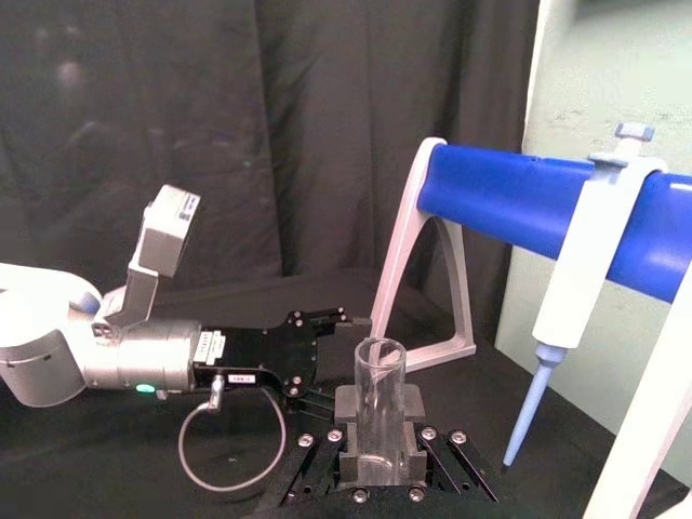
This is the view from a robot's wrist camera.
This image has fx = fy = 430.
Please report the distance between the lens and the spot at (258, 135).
That's 714 mm.
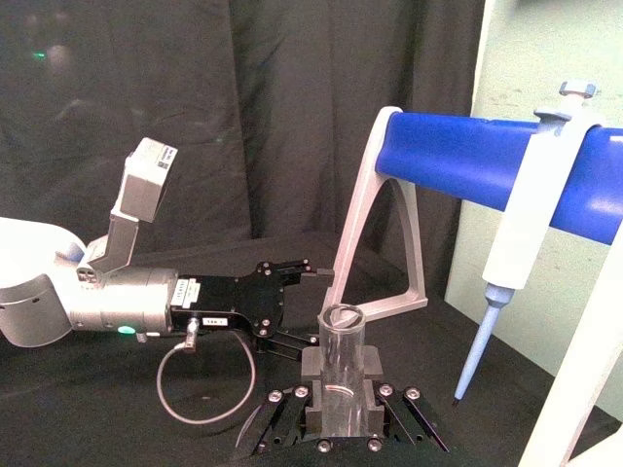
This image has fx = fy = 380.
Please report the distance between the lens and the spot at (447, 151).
That's 356 mm.
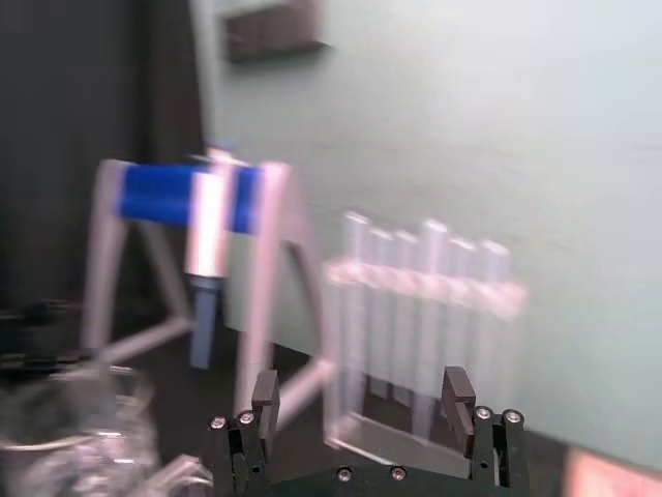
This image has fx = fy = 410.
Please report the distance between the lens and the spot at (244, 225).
That's 421 mm.
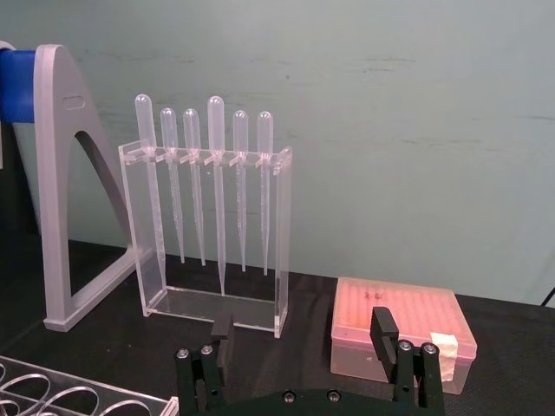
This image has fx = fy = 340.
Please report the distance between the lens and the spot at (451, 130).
That's 637 mm.
